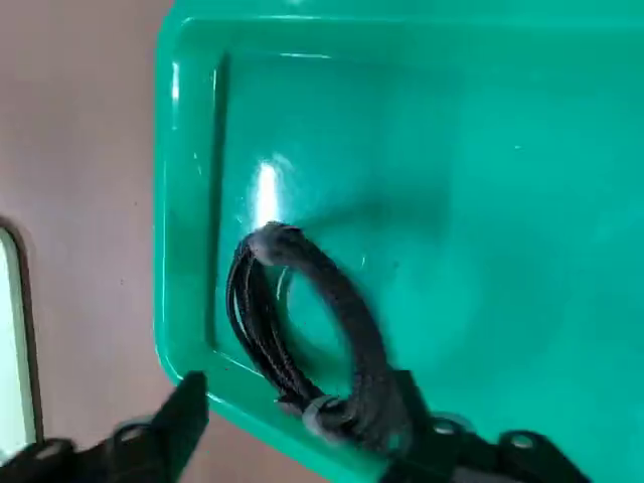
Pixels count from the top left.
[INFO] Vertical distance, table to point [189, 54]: 0.9 inches
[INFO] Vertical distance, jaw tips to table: 3.3 inches
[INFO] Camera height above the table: 7.9 inches
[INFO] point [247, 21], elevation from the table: 1.0 inches
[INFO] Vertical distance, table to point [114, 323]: 0.0 inches
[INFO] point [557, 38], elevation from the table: 0.8 inches
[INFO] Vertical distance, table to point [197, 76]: 0.7 inches
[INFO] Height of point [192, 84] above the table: 0.8 inches
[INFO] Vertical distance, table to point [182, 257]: 0.8 inches
